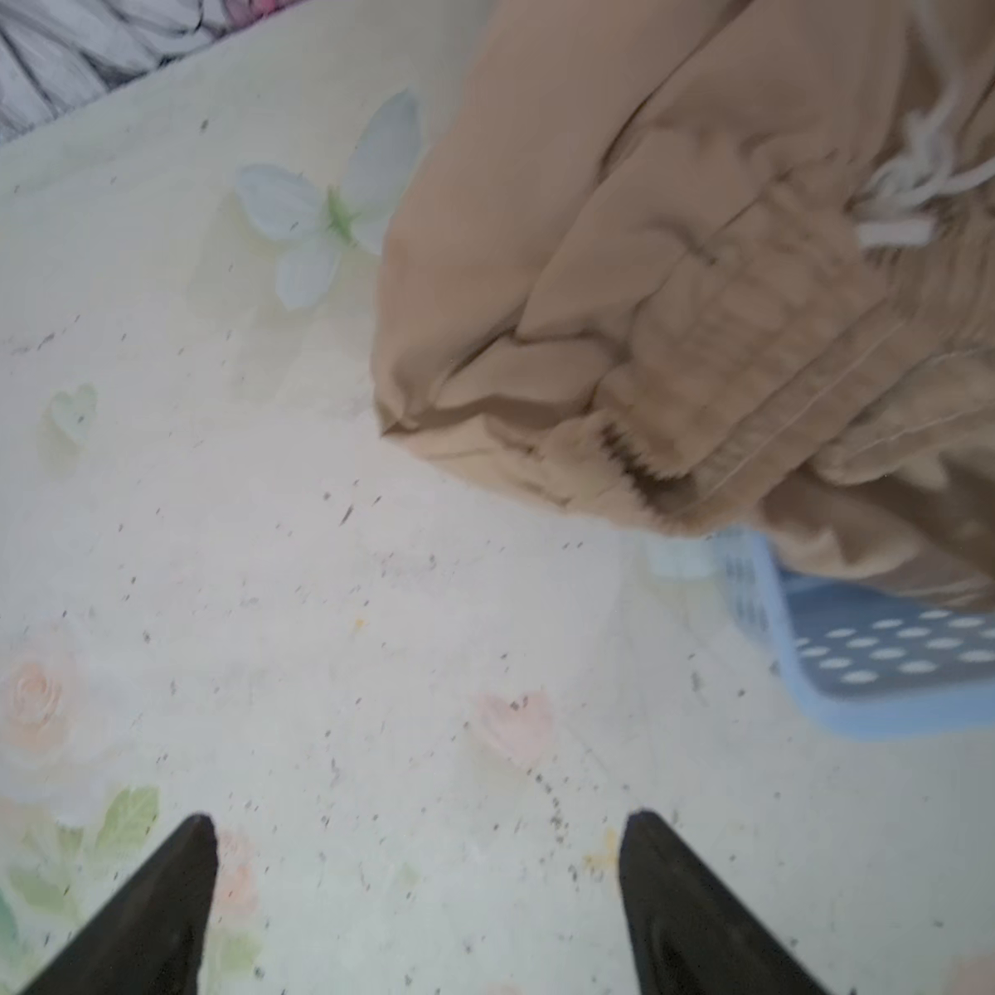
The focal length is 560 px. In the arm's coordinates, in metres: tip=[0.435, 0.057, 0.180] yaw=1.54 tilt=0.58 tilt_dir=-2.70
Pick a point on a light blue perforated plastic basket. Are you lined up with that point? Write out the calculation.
Light blue perforated plastic basket: pixel (974, 672)
Going straight down, the gripper lands at: (519, 655)
Offset right in the picture: about 0.130 m
Offset up in the picture: about 0.014 m (as if seen from straight overhead; perspective puts the point's pixel below the landing spot)
Picture right, in the arm's axes = (cos(yaw), sin(yaw)) = (cos(1.54), sin(1.54)) = (0.031, 1.000)
Picture up, in the arm's axes = (-sin(yaw), cos(yaw)) = (-1.000, 0.031)
Move = offset right * picture right + offset up * picture up = 0.130 * (0.031, 1.000) + 0.014 * (-1.000, 0.031) = (-0.010, 0.130) m
New position = tip + move = (0.435, 0.057) + (-0.010, 0.130) = (0.425, 0.187) m
Length of the move = sqrt((-0.010)^2 + 0.130^2) = 0.130 m
Lined up (within 0.02 m)? 0.130 >= 0.02, so no
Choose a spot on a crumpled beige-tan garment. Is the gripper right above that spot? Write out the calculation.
Crumpled beige-tan garment: pixel (759, 301)
Going straight down, the gripper lands at: (519, 655)
Offset right in the picture: about 0.073 m
Offset up in the picture: about 0.106 m
Picture right, in the arm's axes = (cos(yaw), sin(yaw)) = (cos(1.54), sin(1.54)) = (0.031, 1.000)
Picture up, in the arm's axes = (-sin(yaw), cos(yaw)) = (-1.000, 0.031)
Move = offset right * picture right + offset up * picture up = 0.073 * (0.031, 1.000) + 0.106 * (-1.000, 0.031) = (-0.104, 0.076) m
New position = tip + move = (0.435, 0.057) + (-0.104, 0.076) = (0.331, 0.133) m
Length of the move = sqrt((-0.104)^2 + 0.076^2) = 0.129 m
Lined up (within 0.02 m)? 0.129 >= 0.02, so no
